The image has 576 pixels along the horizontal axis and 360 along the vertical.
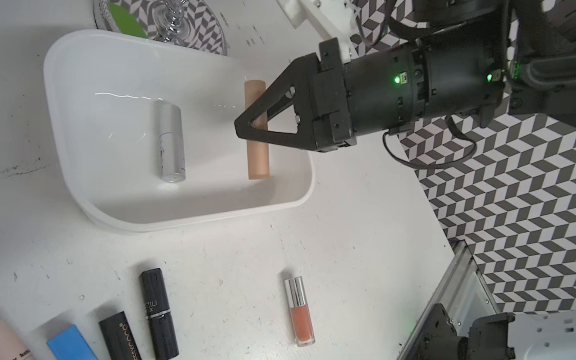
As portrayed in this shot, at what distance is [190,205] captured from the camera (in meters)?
0.315

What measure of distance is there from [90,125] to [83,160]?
36mm

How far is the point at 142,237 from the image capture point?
0.898 feet

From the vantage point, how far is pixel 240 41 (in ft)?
1.509

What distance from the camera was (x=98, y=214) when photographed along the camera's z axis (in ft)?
0.667

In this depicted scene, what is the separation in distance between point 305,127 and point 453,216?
61.6 cm

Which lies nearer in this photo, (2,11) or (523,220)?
(2,11)

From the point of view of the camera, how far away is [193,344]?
26.8 cm

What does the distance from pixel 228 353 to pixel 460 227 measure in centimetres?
63.2

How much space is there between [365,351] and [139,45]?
0.447 meters

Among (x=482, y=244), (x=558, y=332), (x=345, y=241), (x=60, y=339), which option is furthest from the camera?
(x=482, y=244)

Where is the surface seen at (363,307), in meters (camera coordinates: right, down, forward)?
(0.114, 0.183, 0.431)

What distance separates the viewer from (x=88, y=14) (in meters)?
0.324

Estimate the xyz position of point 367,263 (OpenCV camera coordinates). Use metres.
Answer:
(0.130, 0.130, 0.469)

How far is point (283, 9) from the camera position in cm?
24.9

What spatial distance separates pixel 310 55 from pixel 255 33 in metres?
0.294

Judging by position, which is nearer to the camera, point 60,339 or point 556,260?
point 60,339

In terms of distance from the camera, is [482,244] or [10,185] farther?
[482,244]

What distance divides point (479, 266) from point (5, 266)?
851 millimetres

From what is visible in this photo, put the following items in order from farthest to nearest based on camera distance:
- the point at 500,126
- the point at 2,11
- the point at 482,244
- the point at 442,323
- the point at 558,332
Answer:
the point at 482,244 > the point at 500,126 > the point at 442,323 > the point at 558,332 > the point at 2,11

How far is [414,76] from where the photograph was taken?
223 mm

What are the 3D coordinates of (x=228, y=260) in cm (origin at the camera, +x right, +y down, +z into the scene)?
(-6.8, 8.8, 32.2)

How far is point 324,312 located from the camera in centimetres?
38.2
